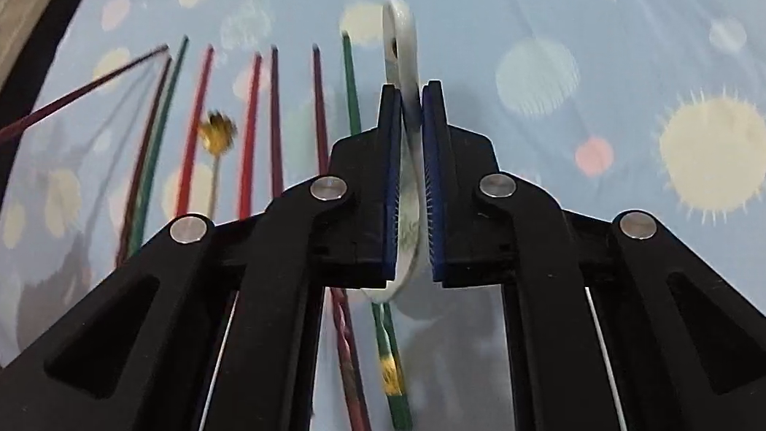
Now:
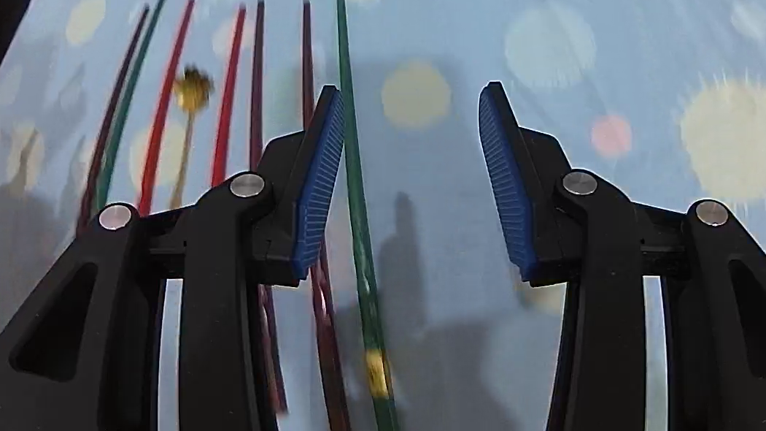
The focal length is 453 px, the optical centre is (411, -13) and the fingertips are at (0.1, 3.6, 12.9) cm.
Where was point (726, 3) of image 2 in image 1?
[704, 22]
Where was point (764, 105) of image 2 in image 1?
[741, 118]
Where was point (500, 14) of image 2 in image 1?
[492, 49]
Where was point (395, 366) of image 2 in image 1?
[407, 368]
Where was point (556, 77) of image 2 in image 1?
[542, 105]
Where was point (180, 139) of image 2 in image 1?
[208, 178]
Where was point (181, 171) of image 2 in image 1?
[210, 206]
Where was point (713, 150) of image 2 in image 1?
[691, 163]
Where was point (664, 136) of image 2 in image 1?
[644, 154]
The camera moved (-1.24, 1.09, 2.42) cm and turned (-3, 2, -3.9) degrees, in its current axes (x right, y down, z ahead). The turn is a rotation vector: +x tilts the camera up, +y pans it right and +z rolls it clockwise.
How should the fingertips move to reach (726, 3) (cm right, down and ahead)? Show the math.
Match in image 1: (704, 22)
Lens distortion: too large to triangulate
Depth ≈ 20.4 cm
Right of the camera ≈ 17.2 cm
Down from the camera ≈ 0.9 cm
From the fingertips = (right, down, depth) - fingertips = (17.2, 0.9, 20.4) - (0.1, 3.6, 12.9) = (17.1, -2.7, 7.5) cm
Would closing now pinch that exact spot? no
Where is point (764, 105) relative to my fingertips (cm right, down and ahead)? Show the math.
Match in image 1: (741, 118)
Lens distortion: too large to triangulate
Depth ≈ 16.3 cm
Right of the camera ≈ 17.0 cm
Down from the camera ≈ 5.7 cm
From the fingertips = (right, down, depth) - fingertips = (17.0, 5.7, 16.3) - (0.1, 3.6, 12.9) = (16.9, 2.1, 3.4) cm
Would closing now pinch that exact spot? no
